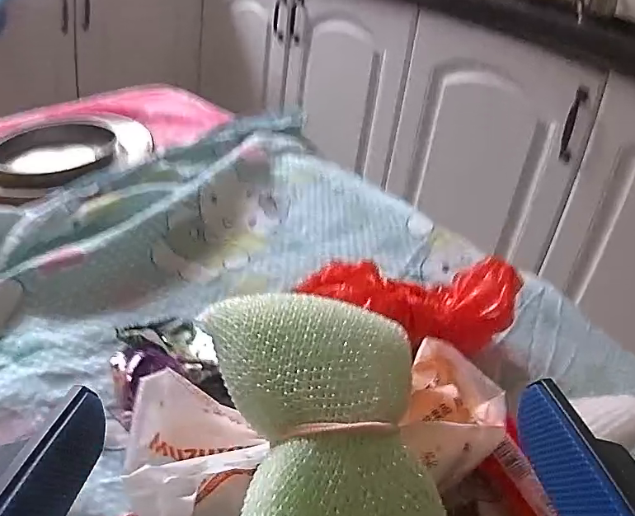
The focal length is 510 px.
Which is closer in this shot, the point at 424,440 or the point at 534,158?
the point at 424,440

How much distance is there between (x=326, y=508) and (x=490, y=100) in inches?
32.96

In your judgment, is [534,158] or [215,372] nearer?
[215,372]

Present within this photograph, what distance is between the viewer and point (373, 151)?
3.626ft

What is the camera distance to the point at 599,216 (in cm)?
73.8

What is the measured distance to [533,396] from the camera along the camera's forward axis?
0.101 metres

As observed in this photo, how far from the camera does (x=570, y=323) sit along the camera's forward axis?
345 mm

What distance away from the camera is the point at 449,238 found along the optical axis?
1.349 ft

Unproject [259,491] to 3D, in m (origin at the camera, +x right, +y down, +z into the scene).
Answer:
(-0.017, 0.071, 0.143)

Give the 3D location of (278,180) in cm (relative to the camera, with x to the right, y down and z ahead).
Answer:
(-3.5, -6.9, 45.2)

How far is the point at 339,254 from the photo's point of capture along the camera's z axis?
381 mm

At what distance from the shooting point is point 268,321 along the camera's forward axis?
0.576 ft

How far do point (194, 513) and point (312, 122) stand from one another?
1.158m

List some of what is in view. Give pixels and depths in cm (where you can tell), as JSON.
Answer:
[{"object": "green foam net pouch", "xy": [335, 473]}, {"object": "crumpled white wrapper", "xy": [182, 457], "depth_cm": 17.8}]

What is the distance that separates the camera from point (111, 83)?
4.490 feet

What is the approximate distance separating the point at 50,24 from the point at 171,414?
136.8 centimetres

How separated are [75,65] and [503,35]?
1.139m

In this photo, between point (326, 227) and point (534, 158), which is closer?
point (326, 227)
